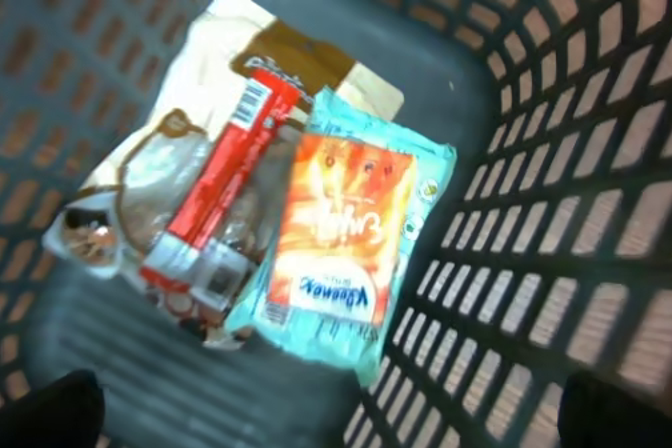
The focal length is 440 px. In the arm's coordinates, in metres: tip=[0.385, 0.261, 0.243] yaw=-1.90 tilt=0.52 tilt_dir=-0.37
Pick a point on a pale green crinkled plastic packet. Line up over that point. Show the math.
Pale green crinkled plastic packet: at (324, 339)
Going straight down, the gripper lands at: (316, 326)
Error right in the picture ~ 0.004 m
Error up in the picture ~ -0.006 m
Picture right, in the arm's axes = (cos(yaw), sin(yaw)) = (cos(-1.90), sin(-1.90)) = (-0.323, -0.946)
Picture up, in the arm's axes = (-sin(yaw), cos(yaw)) = (0.946, -0.323)
Move = error right * picture right + error up * picture up = 0.004 * (-0.323, -0.946) + (-0.006) * (0.946, -0.323) = (-0.007, -0.002) m
Goal = tip + move = (0.385, 0.261) + (-0.007, -0.002) = (0.378, 0.259) m
Length of the move = sqrt((-0.007)**2 + (-0.002)**2) = 0.007 m
Already lined up (within 0.02 m)? 0.007 < 0.02, so yes
